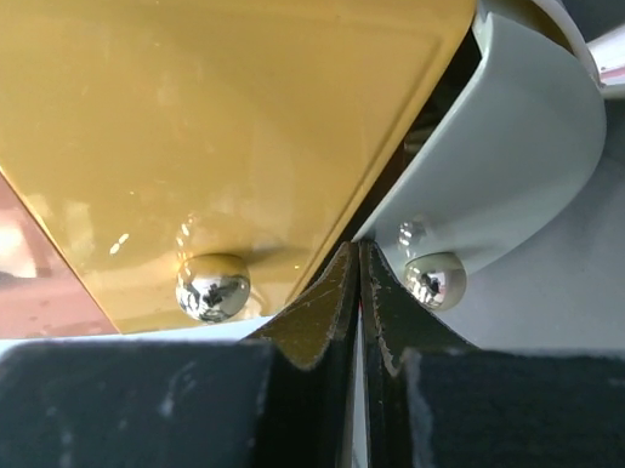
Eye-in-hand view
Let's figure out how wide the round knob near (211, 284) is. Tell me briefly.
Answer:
The round knob near (211, 284): about 22 mm.
